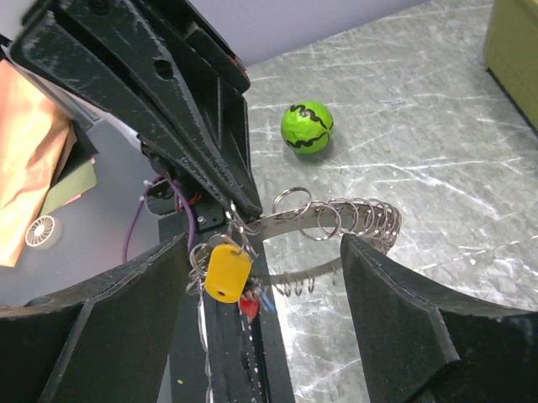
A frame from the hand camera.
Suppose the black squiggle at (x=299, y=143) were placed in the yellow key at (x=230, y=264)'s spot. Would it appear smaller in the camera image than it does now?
no
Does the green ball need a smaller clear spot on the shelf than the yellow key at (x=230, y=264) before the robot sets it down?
no
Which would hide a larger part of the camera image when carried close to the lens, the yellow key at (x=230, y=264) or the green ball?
the green ball
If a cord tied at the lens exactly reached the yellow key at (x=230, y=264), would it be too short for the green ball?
yes
